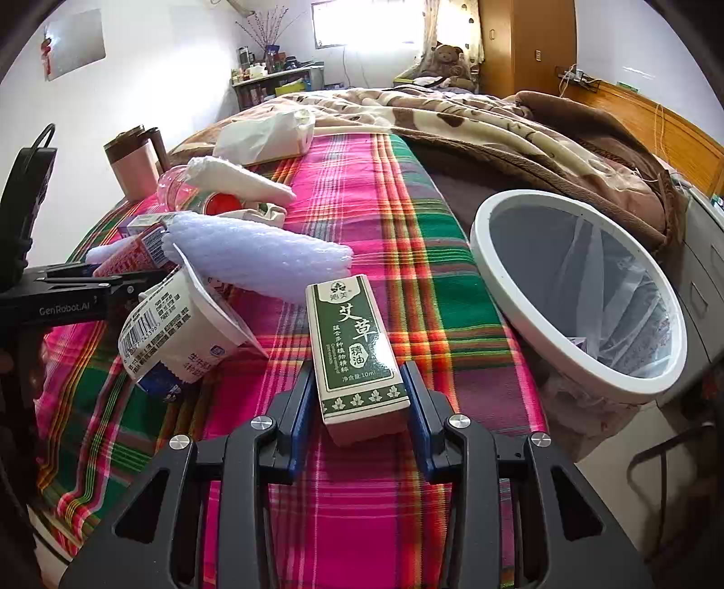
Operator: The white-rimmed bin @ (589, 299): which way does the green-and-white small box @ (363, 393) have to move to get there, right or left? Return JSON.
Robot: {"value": "right"}
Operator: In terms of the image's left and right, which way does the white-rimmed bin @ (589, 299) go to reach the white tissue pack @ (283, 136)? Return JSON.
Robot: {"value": "left"}
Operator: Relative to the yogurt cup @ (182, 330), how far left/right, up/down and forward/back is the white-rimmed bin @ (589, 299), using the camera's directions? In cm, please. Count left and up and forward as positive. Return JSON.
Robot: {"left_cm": -36.7, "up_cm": 1.5, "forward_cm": 15.4}
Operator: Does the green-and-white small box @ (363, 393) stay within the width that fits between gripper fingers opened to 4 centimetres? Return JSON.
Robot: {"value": true}
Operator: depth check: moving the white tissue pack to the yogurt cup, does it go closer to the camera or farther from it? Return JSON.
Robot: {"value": "closer"}
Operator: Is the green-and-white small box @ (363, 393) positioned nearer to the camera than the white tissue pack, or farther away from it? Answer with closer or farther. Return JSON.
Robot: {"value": "closer"}
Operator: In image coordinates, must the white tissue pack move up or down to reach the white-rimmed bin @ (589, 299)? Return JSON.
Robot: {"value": "down"}
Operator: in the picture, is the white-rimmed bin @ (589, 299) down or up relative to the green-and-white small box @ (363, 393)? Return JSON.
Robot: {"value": "up"}
